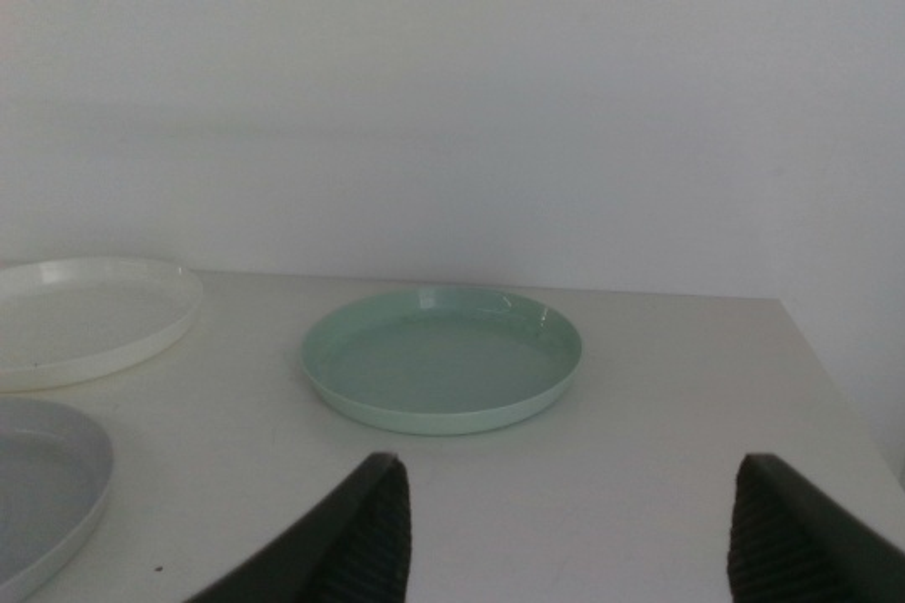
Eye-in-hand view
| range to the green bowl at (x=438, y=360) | 53cm |
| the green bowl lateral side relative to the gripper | left |
